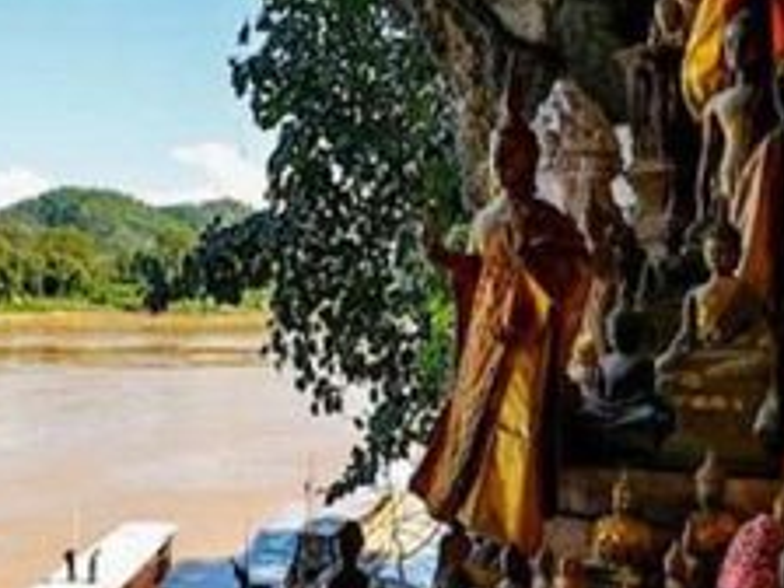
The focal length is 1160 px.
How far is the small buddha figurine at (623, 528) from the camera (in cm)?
416.0
